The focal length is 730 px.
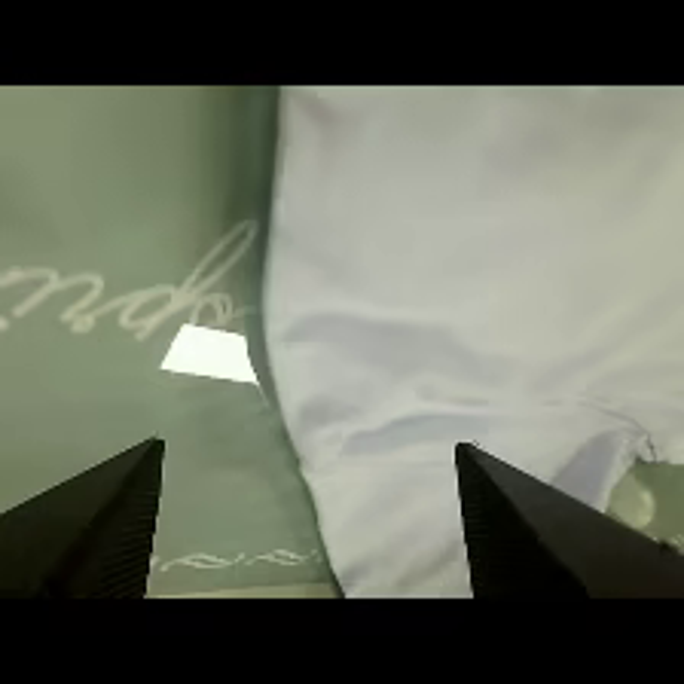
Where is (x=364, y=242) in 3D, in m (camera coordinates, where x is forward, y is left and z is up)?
(0.225, -0.014, 0.034)

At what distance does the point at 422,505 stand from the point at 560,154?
16.8 centimetres

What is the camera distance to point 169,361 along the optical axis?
223 millimetres

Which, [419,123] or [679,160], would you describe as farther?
[679,160]

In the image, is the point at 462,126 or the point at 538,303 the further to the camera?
the point at 538,303

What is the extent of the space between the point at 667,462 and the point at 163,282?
1.087ft

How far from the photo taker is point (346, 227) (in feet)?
0.716

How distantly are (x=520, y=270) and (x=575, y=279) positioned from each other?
0.030 m

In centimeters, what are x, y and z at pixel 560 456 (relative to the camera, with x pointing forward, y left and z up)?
(36.0, -11.9, -5.1)

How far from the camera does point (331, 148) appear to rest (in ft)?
0.654

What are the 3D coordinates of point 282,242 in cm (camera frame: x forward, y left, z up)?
(21.2, 1.0, 3.2)

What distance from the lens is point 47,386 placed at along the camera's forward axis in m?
0.210

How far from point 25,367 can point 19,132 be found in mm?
68

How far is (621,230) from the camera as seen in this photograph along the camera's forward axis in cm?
27.1

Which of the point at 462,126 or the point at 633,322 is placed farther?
the point at 633,322

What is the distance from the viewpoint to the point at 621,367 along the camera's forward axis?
331 millimetres

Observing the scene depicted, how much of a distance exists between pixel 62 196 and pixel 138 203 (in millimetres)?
19

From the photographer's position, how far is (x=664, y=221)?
0.913 ft

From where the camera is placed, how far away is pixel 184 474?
10.13 inches

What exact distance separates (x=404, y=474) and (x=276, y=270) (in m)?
0.132

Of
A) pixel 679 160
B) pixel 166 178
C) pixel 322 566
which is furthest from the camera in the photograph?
pixel 322 566

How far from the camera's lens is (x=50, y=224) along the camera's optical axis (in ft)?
0.594

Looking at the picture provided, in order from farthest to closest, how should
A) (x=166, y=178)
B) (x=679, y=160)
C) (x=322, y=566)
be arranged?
(x=322, y=566), (x=679, y=160), (x=166, y=178)
